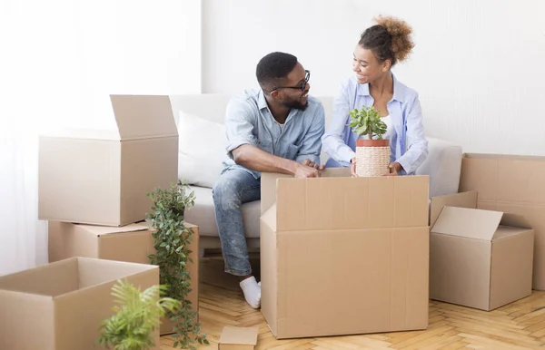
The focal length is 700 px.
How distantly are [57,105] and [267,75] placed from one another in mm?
792

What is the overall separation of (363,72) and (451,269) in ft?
2.56

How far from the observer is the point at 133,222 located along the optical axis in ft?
7.22

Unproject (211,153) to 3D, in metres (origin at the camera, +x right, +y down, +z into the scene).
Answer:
(-0.26, -0.09, 2.90)

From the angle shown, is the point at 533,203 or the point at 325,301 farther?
the point at 533,203

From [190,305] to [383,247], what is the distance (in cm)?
63

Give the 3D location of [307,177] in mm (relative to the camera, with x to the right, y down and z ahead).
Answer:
(111, 7, 2203)

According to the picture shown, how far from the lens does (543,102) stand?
3018mm

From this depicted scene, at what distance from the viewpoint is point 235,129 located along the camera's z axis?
2555 mm

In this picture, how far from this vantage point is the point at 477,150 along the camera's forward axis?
125 inches

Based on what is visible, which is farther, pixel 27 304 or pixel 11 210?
pixel 11 210

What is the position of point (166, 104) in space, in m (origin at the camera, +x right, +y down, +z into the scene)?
(-0.36, -0.24, 2.37)

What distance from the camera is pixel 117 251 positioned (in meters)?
2.07

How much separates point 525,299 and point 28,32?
2.05 metres

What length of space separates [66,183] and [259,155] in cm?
65

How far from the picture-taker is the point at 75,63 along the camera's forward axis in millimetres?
2703

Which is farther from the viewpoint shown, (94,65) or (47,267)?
(94,65)

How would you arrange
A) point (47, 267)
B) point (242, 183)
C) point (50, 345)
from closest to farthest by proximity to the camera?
1. point (50, 345)
2. point (47, 267)
3. point (242, 183)

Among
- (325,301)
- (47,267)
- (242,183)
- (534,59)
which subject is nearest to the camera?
(47,267)

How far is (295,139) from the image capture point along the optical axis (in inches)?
105

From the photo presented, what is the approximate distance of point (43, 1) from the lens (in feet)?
8.30

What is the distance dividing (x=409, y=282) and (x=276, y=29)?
5.55ft

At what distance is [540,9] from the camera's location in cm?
299
